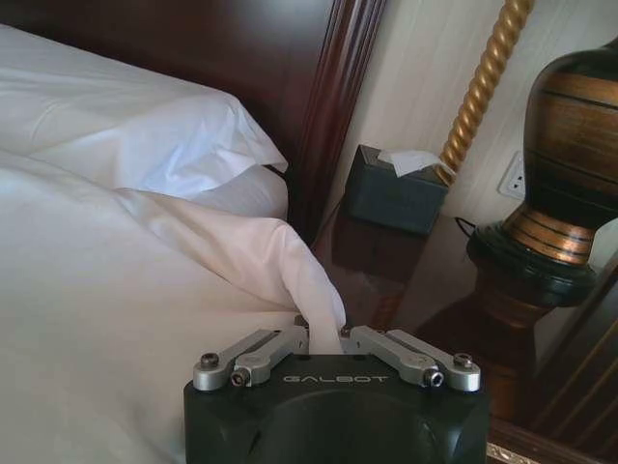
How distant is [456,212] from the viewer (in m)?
0.794

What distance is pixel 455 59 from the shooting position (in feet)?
2.265

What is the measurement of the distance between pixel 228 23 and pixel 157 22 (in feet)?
0.476

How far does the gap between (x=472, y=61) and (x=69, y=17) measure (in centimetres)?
79.8

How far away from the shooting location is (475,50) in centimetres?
67.6

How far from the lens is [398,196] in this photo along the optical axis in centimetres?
60.2

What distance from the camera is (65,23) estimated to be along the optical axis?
76.7 centimetres

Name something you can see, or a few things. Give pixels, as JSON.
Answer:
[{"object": "white duvet", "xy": [290, 262]}]

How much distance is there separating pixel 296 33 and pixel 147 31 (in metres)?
0.303

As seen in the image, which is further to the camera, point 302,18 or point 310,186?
point 310,186

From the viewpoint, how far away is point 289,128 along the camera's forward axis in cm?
78.0

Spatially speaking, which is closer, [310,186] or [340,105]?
[340,105]

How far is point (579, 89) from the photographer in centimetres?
38.0

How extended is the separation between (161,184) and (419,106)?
52.1 centimetres

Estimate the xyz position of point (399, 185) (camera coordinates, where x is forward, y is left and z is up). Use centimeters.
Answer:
(59.5, -14.8, 7.8)

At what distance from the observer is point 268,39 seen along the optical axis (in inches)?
27.71

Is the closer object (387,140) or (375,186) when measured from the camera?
(375,186)

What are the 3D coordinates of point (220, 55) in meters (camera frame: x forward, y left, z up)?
(0.734, 0.165, 0.350)
